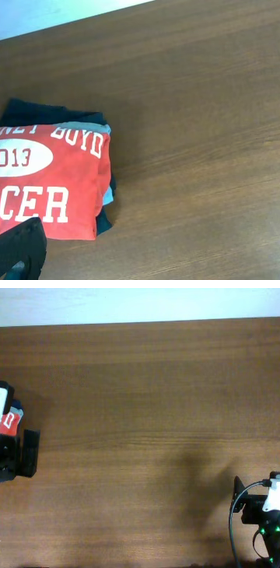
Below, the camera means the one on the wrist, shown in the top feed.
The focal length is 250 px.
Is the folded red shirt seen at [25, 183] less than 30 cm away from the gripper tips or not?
no
